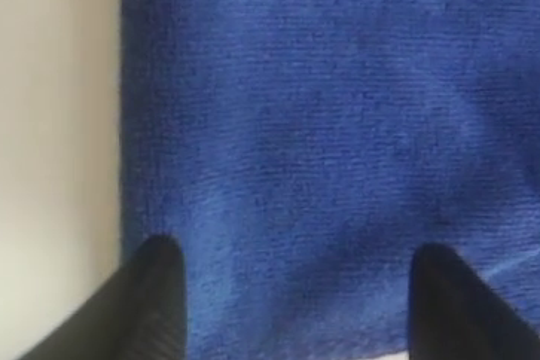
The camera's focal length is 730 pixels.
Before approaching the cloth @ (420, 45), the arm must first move 2.5 cm right and 3.1 cm up.
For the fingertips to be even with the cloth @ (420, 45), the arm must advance 4.1 cm.
